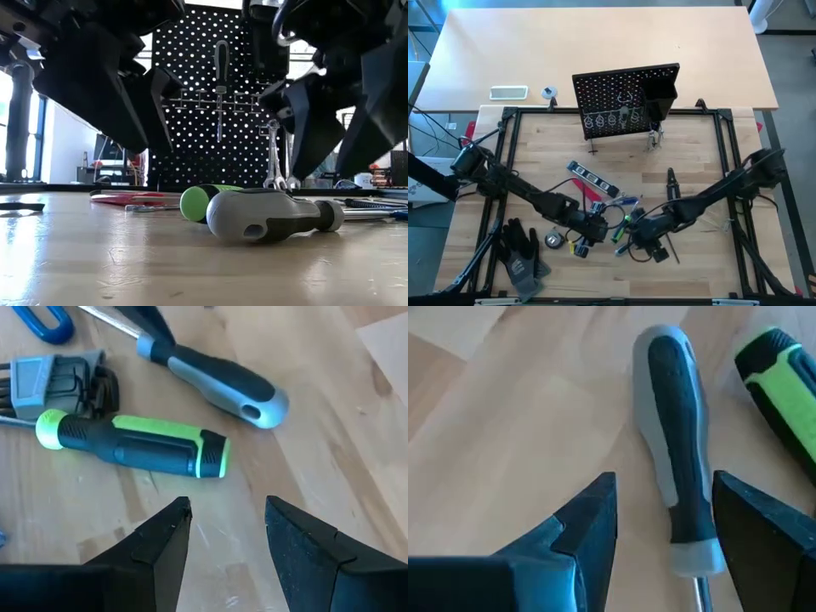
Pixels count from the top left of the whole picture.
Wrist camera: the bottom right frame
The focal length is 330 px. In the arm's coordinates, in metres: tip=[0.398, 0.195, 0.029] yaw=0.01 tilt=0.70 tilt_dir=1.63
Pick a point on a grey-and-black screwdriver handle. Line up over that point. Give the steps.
Grey-and-black screwdriver handle: pixel (673, 438)
Spot straight below the gripper: (665, 493)
Gap right in the image ≈ 0.003 m
Gap up in the image ≈ 0.021 m
Image right, in the arm's axes = (cos(yaw), sin(yaw)) = (cos(0.01), sin(0.01)) = (1.000, 0.010)
Image up, in the arm's axes = (-sin(yaw), cos(yaw)) = (-0.010, 1.000)
Move = gap right × image right + gap up × image up = 0.003 × (1.000, 0.010) + 0.021 × (-0.010, 1.000) = (0.003, 0.021) m
Goal = tip + move = (0.398, 0.195) + (0.003, 0.021) = (0.401, 0.216) m
Length of the move = √(0.003² + 0.021²) = 0.021 m
Lined up before moving (within 0.02 m)? 0.021 ≥ 0.02, so no
